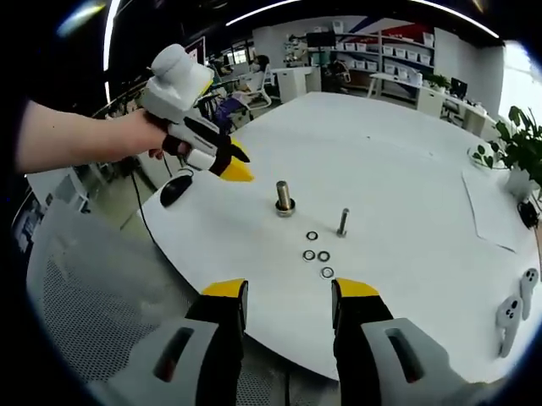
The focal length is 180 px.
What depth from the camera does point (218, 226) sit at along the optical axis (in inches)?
13.11

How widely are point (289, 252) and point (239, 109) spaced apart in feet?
7.522

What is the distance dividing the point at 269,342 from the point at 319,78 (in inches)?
179.31

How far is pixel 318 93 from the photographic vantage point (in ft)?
3.236

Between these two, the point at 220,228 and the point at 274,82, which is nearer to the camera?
the point at 220,228

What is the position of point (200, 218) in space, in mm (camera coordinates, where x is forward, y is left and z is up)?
(355, 177, -35)

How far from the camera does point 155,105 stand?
0.132 metres

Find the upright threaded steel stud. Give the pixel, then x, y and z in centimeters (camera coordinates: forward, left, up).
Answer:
(284, 197), at (30.1, -0.2, 0.8)

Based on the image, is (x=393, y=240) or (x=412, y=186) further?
(x=412, y=186)

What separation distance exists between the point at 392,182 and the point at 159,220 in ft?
1.847

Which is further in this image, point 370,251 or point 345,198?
point 345,198

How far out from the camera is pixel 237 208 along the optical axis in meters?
0.358

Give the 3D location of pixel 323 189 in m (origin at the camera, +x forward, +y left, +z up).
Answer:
(0.363, -0.082, 0.028)

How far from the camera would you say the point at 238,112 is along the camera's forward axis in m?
2.126

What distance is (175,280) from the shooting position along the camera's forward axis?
0.908ft

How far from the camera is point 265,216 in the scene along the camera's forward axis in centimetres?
33.5

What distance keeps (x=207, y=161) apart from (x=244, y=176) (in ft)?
0.191

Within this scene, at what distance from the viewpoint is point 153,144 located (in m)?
0.156

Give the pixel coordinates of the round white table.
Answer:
[406,186]
